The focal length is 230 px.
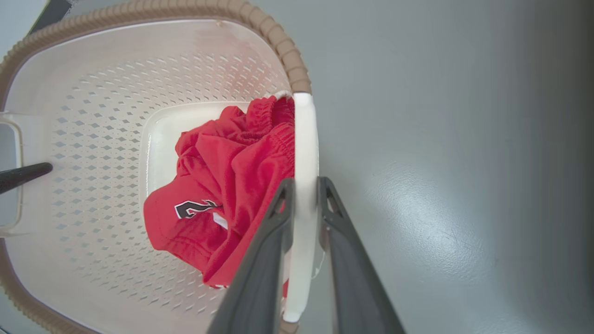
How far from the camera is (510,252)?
195 millimetres

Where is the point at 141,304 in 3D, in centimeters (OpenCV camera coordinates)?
(-13.6, 12.2, 19.7)

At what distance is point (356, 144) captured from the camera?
9.03 inches

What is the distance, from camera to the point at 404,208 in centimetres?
21.8

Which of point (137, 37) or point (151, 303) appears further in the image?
point (151, 303)

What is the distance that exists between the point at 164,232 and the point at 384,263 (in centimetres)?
20.1

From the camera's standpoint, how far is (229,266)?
13.4 cm

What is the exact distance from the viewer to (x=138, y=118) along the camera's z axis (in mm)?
270

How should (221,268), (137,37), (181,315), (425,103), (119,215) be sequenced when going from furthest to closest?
1. (119,215)
2. (425,103)
3. (181,315)
4. (137,37)
5. (221,268)

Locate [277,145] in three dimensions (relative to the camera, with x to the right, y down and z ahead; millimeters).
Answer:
(-10, -12, 132)

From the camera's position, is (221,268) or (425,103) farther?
(425,103)

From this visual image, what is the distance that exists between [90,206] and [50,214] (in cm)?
3.4

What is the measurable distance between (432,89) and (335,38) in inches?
4.33

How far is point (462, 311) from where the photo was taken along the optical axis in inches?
8.08

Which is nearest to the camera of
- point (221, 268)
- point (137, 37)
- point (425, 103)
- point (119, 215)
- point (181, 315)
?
point (221, 268)

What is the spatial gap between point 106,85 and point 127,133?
6.9cm

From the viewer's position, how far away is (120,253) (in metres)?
0.243

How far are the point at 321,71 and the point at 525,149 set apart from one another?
20.0 cm

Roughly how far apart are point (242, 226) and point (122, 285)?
17.6cm

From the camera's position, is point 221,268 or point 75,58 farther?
point 75,58

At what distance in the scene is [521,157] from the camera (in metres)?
0.194

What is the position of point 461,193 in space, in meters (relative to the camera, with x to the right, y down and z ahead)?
(0.152, 0.025, 0.206)

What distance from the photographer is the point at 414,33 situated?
0.714 ft
